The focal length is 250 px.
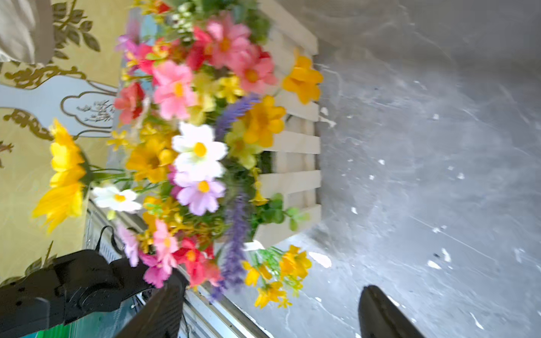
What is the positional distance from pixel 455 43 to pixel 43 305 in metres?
0.520

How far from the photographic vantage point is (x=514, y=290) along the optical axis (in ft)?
0.682

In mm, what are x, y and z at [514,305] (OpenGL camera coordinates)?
(190, -99, -209)

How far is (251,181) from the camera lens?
0.189 metres

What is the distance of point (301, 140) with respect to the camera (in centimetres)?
25.7

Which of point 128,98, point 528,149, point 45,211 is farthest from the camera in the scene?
point 528,149

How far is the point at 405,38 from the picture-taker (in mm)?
241

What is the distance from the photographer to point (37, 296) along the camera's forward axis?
0.317 meters

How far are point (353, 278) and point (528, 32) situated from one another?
0.248 metres

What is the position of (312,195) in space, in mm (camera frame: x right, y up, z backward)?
(47, -27, -290)

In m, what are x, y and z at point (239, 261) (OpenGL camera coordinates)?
(-0.013, -0.037, -0.112)

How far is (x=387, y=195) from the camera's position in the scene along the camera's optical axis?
0.257 meters

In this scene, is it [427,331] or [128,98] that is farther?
[427,331]

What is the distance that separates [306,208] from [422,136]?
12.8 cm

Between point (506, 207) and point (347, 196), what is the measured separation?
0.414 feet

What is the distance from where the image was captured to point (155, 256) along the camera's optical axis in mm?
177

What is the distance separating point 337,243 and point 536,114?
19.5cm

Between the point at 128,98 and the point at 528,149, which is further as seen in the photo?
the point at 528,149

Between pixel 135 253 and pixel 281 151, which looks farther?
pixel 281 151

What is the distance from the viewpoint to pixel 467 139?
0.720 ft

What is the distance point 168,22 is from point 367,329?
0.187m

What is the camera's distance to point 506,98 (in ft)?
0.669

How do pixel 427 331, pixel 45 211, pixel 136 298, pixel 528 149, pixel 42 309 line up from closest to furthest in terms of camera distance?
pixel 45 211
pixel 528 149
pixel 427 331
pixel 42 309
pixel 136 298
